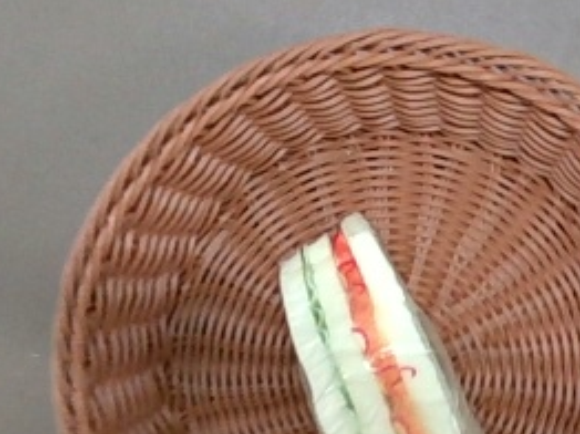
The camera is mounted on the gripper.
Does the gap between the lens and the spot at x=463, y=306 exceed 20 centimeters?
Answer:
Yes
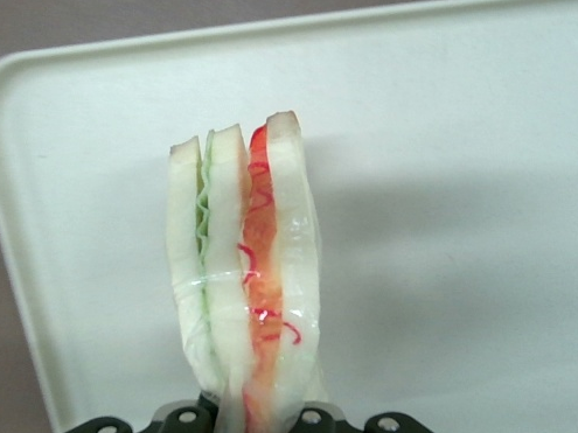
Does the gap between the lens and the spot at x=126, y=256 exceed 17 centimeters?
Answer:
Yes
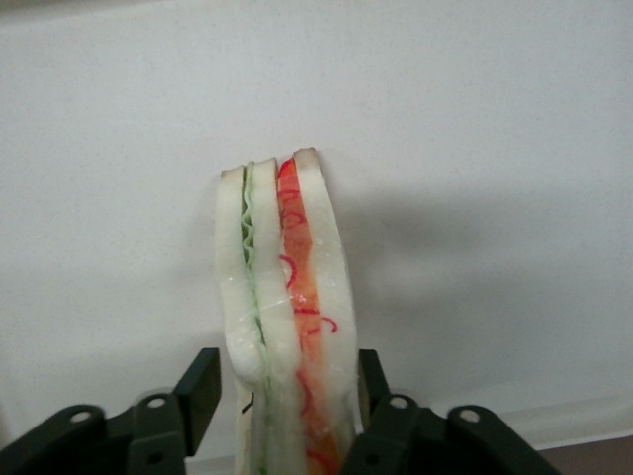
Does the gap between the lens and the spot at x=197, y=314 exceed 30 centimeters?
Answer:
No
